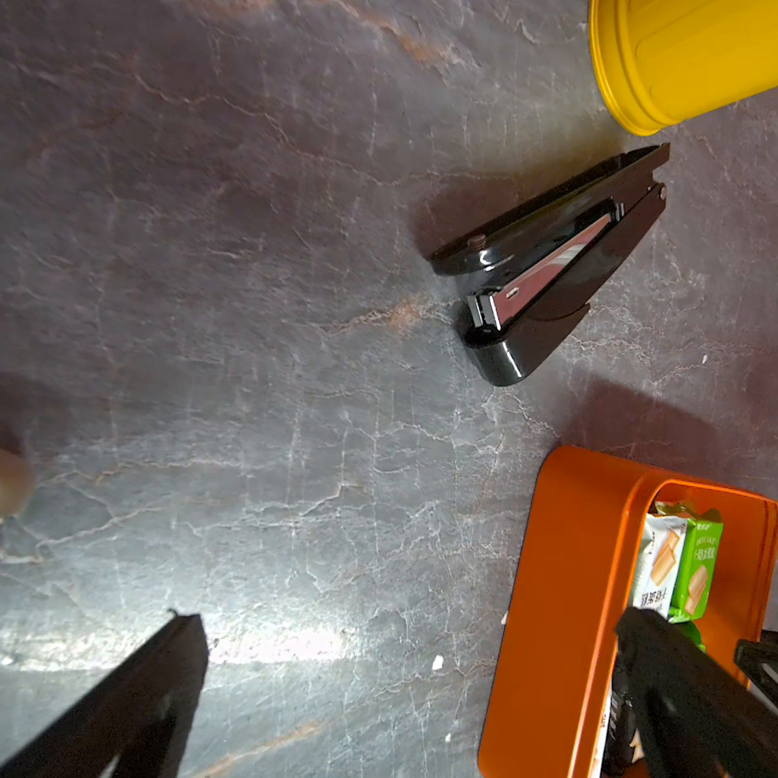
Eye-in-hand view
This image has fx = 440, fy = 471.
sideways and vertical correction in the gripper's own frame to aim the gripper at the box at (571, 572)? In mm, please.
79 mm right, 89 mm down
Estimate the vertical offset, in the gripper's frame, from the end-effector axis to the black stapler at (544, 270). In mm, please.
42 mm up
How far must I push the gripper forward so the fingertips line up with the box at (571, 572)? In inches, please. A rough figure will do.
approx. 4 in
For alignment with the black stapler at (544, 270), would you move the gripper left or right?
right
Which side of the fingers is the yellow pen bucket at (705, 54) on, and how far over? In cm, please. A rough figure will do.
14 cm right
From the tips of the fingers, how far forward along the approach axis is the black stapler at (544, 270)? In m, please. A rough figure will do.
approx. 0.14 m
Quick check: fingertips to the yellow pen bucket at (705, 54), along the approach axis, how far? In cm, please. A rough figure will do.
approx. 18 cm
